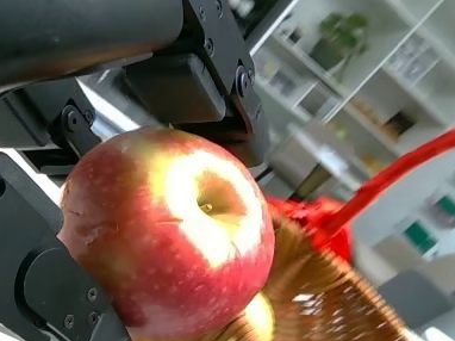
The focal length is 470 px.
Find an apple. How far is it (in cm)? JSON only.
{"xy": [167, 224], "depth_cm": 12.7}
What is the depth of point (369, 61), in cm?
355.2
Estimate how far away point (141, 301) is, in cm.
12.5
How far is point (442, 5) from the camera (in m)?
3.378
